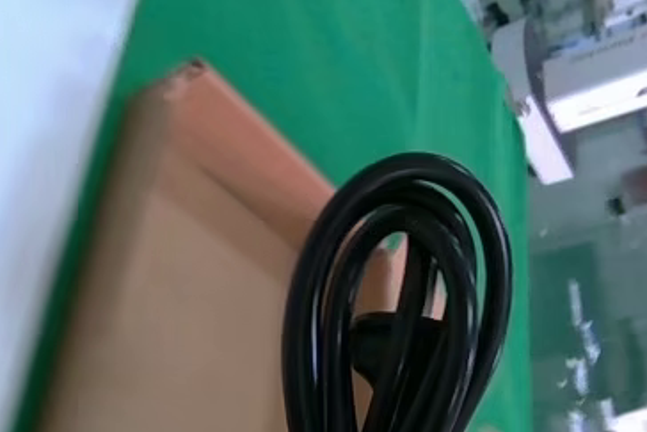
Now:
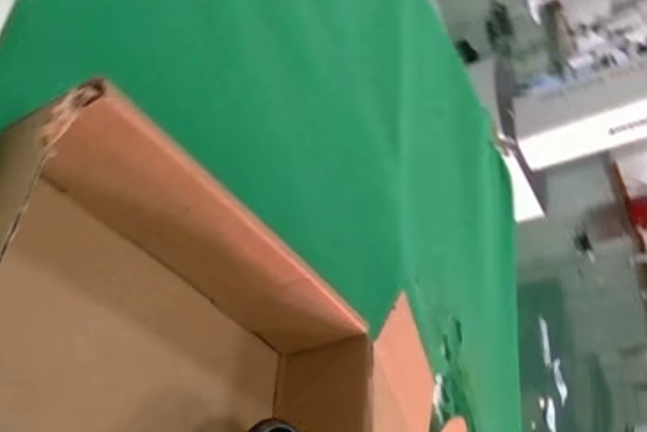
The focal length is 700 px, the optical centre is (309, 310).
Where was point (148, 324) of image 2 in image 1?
[228, 237]
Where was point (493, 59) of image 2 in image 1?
[523, 21]
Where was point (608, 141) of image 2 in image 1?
[637, 102]
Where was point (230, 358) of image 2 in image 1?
[285, 267]
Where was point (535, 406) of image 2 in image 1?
[563, 365]
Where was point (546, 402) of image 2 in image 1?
[575, 363]
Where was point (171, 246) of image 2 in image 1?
[243, 181]
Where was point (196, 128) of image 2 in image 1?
[256, 96]
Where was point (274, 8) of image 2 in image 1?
out of view
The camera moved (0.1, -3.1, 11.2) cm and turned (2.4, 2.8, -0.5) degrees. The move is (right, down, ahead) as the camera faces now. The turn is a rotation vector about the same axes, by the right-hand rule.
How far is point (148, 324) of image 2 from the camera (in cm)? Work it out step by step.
Same point in image 1: (228, 237)
Lens distortion: small
With the camera's turn undone = (228, 237) rotated by (-2.4, -2.8, 0.5) degrees = (194, 265)
Shift in y = 265 - 324 = -59 px
Pixels from centre = 265 - 310 = -45 px
Depth = (focal length × move down - pixels from centre × move ahead) / shift = (700 × (-3.1) - (-45) × 11.2) / (-59) = (-2170 - (-504)) / (-59) = -1666 / (-59) = 28.2 cm
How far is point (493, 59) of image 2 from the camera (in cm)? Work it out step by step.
Same point in image 1: (523, 21)
Lens distortion: small
With the camera's turn undone = (523, 21) rotated by (-2.4, -2.8, 0.5) degrees = (485, 60)
Shift in x = 485 - 493 = -8 px, too small to triangulate
Depth ≈ 297.9 cm
